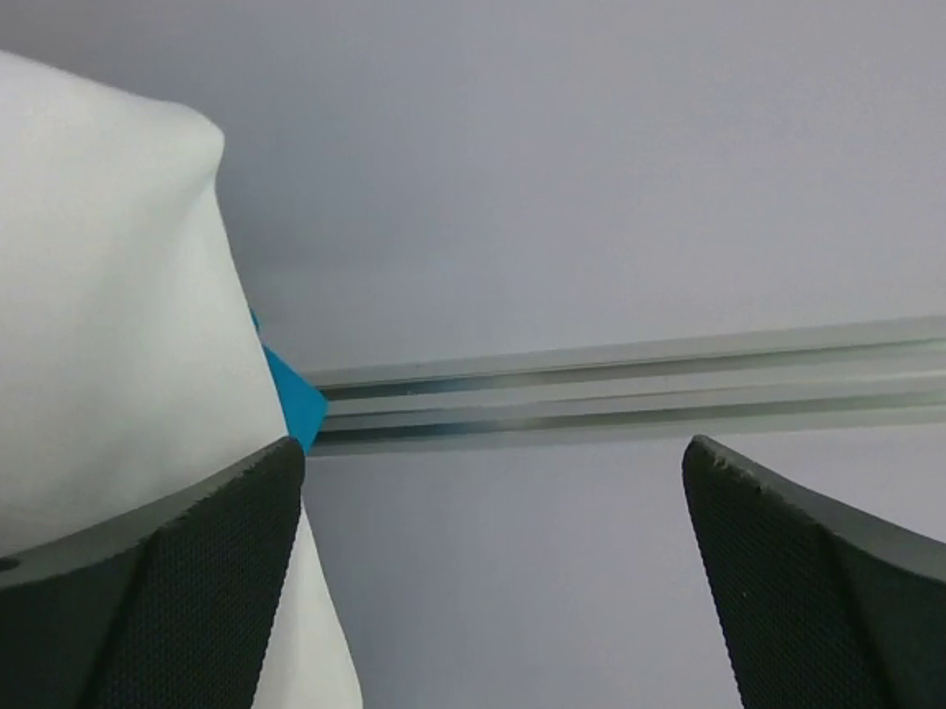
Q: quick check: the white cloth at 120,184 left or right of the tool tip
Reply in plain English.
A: To reach the white cloth at 120,184, the hand has to go left.
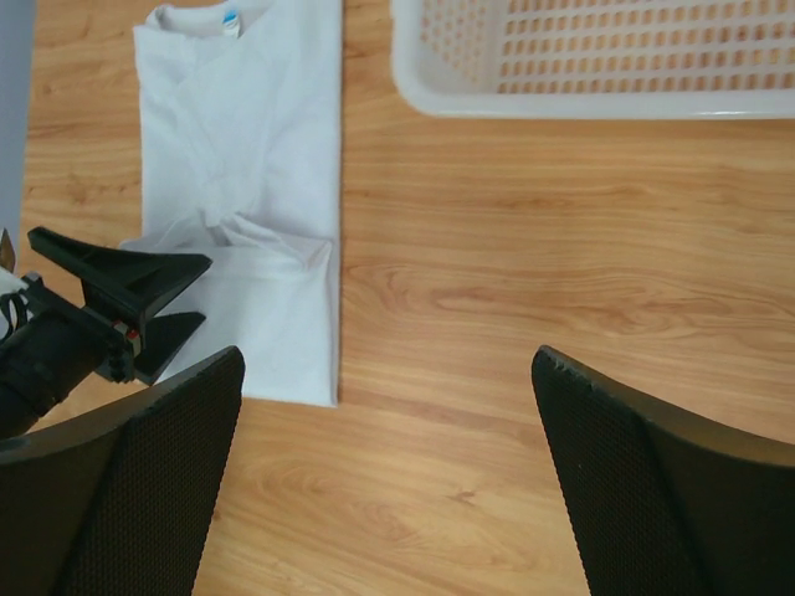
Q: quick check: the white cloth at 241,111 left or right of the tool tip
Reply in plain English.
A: To reach the white cloth at 241,111, the hand has to go left.
